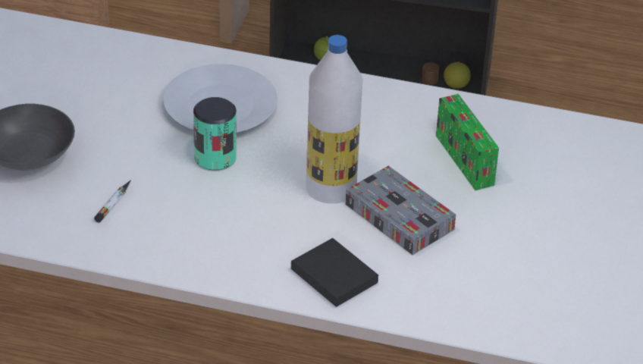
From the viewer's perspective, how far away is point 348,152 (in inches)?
115.43

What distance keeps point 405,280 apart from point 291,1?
5.396ft

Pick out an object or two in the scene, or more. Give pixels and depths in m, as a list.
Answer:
- bowl [33,136]: 3.102 m
- box [467,142]: 3.014 m

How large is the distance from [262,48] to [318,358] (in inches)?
42.72

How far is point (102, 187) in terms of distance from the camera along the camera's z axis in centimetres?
300.9

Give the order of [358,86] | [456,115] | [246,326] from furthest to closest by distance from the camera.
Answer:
1. [246,326]
2. [456,115]
3. [358,86]

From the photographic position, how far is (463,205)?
3001 mm

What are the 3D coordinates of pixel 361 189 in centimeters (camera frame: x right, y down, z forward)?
(6.7, 1.3, 296.9)

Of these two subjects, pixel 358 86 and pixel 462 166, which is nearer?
pixel 358 86

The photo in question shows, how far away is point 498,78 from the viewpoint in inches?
172.16

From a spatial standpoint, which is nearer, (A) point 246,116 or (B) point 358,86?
(B) point 358,86

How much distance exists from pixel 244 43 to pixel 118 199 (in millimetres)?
1532

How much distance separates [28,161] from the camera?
10.004ft

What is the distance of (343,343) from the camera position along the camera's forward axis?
3659 millimetres

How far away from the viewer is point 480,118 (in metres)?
3.185

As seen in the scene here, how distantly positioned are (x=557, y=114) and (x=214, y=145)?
64.6cm

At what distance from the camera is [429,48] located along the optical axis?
4.387 metres

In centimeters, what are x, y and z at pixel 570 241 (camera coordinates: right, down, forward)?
(41.7, 10.0, 294.0)
